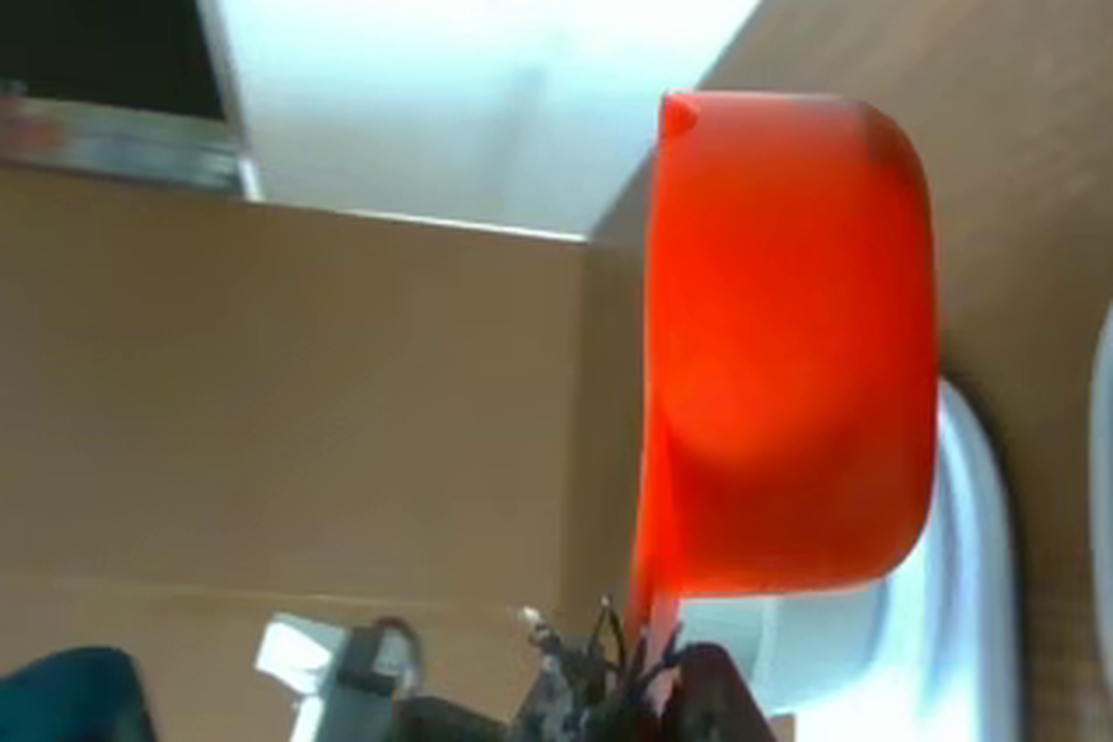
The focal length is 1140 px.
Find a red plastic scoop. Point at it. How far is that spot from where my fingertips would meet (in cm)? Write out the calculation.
Where the fingertips would meet: pixel (659, 697), depth ≈ 9.5 cm
Red plastic scoop: pixel (792, 285), depth ≈ 11.7 cm
Forward = object depth − fingertip depth = 11.7 − 9.5 = 2.2 cm
Right of the fingertips ≈ 1.4 cm
Down from the fingertips ≈ -3.4 cm
Distance = √(forward² + right² + down²) = √(2.2² + 1.4² + (-3.4)²) = 4.3 cm
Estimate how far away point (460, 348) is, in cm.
123.9
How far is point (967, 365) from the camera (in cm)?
44.1
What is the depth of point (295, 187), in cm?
120.4
